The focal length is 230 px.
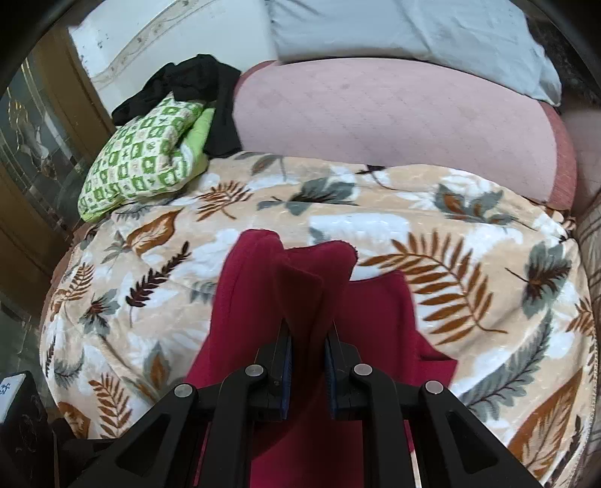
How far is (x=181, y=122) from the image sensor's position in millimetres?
383

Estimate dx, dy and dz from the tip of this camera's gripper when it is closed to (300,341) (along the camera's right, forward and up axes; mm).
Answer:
(-2, -24, 2)

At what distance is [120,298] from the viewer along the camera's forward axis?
13.01 inches

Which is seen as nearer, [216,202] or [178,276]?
[178,276]

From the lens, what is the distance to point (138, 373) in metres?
0.250

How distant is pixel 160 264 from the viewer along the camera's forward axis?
341mm

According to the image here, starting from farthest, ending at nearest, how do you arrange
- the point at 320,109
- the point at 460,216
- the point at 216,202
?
the point at 216,202 > the point at 320,109 > the point at 460,216

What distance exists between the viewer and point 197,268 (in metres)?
0.329

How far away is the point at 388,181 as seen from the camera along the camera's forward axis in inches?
12.50

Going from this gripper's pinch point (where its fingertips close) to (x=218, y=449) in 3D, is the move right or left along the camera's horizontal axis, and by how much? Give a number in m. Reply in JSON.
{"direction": "left", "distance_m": 0.023}

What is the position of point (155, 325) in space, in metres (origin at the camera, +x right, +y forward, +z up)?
(-0.222, 0.293, -0.089)

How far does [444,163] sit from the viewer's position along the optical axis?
0.933 feet

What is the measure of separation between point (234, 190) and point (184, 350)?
0.304 meters

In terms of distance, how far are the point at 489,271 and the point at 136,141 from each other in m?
0.671

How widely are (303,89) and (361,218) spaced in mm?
261

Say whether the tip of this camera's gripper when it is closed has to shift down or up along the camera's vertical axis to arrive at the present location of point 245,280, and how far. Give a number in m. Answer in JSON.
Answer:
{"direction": "up", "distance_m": 0.028}

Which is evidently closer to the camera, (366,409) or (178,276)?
(366,409)

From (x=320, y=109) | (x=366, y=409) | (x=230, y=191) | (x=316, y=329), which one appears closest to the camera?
(x=366, y=409)

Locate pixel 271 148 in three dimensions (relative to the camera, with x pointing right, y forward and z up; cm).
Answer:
(-5.8, 39.3, 22.0)

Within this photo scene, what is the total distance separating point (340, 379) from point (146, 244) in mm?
444

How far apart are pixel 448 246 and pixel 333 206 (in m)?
0.160

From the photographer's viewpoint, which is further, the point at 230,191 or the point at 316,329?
the point at 230,191

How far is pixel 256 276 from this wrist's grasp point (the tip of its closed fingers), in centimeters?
4.1

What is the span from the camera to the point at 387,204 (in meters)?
0.326

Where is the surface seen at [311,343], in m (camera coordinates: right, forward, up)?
(0.004, 0.102, -0.035)

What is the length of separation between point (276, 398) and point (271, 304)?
0.061 meters

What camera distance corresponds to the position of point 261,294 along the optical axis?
0.418 ft
